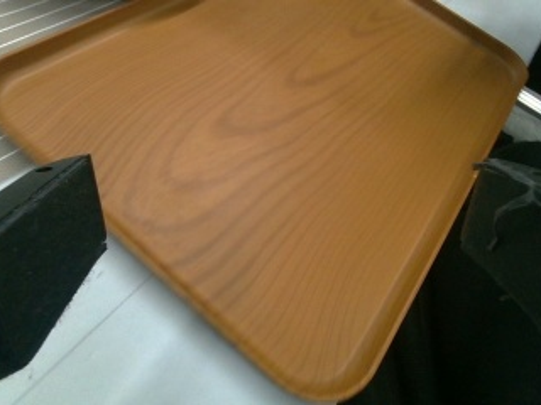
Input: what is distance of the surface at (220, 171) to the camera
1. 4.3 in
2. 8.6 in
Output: 2
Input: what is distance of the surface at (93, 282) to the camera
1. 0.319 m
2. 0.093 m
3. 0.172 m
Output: 3
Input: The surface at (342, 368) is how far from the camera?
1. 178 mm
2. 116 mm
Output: 1
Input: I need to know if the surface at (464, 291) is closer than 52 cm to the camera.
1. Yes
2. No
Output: 1
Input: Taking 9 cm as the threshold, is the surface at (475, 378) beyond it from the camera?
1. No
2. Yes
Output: 2
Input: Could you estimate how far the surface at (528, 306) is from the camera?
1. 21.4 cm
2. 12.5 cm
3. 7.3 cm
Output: 3
